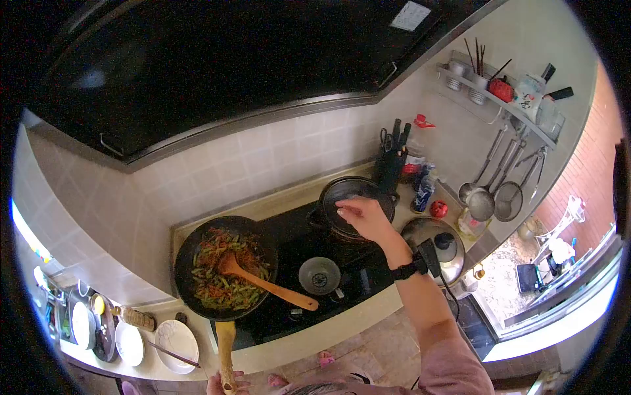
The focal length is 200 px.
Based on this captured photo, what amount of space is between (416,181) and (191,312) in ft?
3.132

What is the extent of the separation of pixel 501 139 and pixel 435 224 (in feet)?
1.399

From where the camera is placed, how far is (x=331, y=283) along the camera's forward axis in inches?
21.81

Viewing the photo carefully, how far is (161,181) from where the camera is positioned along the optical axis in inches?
19.02

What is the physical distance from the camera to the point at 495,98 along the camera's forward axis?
15.88 inches

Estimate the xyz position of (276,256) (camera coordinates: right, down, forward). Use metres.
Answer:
(-0.130, 0.197, 0.578)

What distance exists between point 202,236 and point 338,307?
19.20 inches

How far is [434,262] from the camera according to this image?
0.296m

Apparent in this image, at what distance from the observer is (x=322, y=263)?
22.20 inches

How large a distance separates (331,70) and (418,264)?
55.5cm

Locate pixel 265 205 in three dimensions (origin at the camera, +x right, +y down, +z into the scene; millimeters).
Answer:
(-202, 54, 725)

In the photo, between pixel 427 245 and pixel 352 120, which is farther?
pixel 352 120

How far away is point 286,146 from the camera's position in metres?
0.670

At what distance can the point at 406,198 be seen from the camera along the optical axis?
78.3 cm

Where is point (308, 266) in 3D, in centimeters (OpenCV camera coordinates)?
(-3.4, 22.2, 56.6)

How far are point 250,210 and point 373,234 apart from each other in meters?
0.501

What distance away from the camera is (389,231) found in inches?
13.63

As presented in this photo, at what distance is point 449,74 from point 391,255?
0.635m

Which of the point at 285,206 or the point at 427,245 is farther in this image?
the point at 285,206

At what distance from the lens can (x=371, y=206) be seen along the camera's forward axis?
1.190 ft
